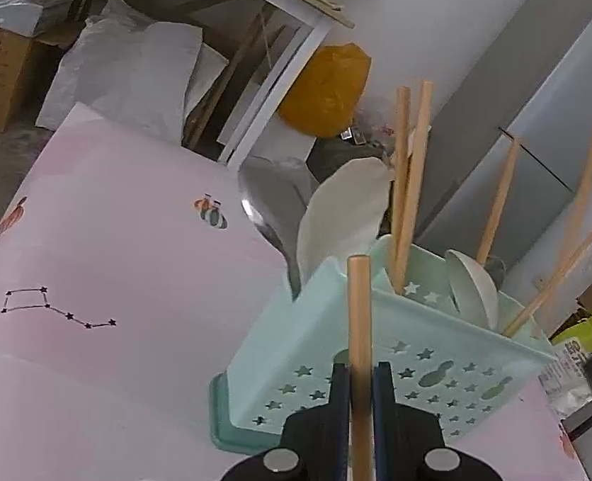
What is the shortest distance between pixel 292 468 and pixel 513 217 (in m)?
2.110

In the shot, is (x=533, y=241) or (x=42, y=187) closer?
(x=42, y=187)

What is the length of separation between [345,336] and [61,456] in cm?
15.9

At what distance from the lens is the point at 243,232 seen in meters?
0.445

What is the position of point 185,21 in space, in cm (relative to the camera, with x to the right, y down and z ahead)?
(-49.1, -91.9, 163.8)

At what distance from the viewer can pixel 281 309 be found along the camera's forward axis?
0.708ft

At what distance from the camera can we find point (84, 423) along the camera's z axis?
7.93 inches

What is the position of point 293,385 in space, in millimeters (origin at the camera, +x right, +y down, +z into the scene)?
(-3, 74, 215)

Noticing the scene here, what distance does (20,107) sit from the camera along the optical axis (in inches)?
44.43

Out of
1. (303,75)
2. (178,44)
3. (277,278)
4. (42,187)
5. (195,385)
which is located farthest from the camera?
(303,75)

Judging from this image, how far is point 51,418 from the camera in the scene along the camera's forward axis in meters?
0.192

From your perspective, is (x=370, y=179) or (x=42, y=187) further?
(x=42, y=187)

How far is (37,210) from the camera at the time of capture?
308 millimetres

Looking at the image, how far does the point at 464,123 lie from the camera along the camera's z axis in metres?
1.936

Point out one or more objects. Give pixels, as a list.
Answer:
- mint-green perforated utensil basket [394, 364]

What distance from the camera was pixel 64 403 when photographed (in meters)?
0.204

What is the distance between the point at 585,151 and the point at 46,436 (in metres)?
2.215

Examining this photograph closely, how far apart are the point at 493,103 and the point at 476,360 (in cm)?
190.4
